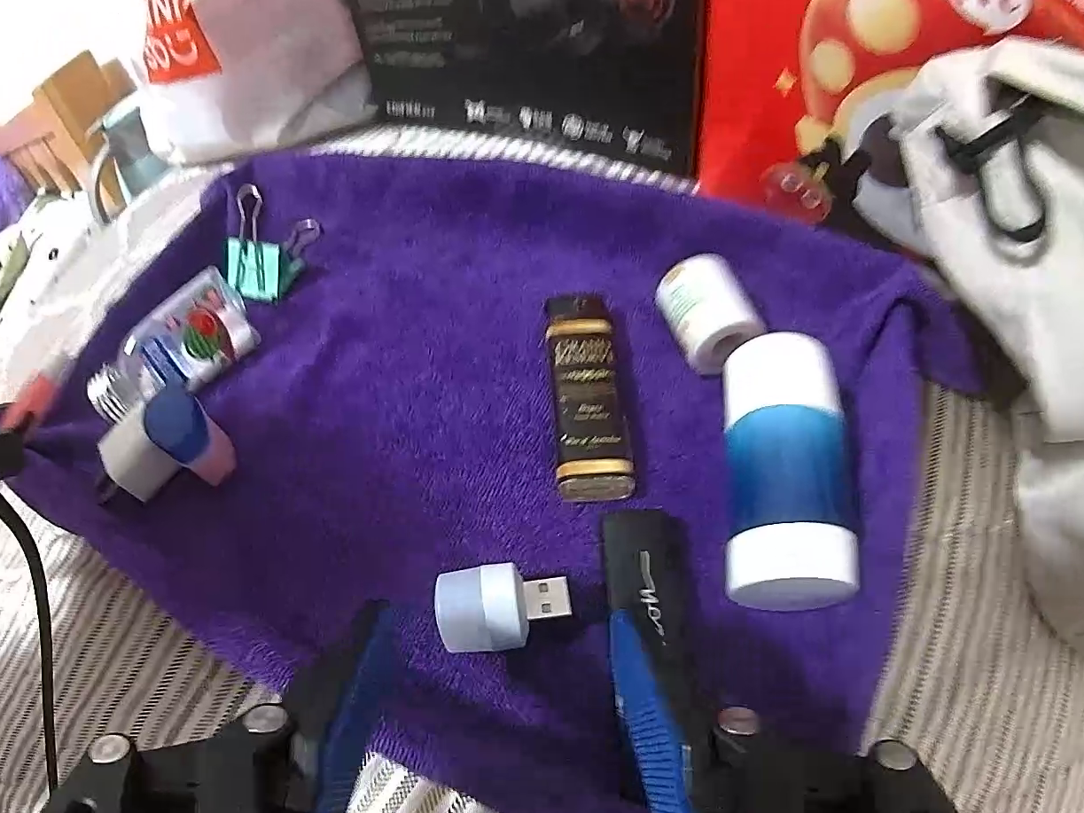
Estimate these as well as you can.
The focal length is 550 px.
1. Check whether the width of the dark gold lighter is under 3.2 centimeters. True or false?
true
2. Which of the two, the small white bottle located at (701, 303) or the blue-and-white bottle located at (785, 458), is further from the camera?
The farther one is the small white bottle.
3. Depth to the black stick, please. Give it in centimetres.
It's roughly 14.3 centimeters from the lens.
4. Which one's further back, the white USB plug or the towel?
The towel is further.
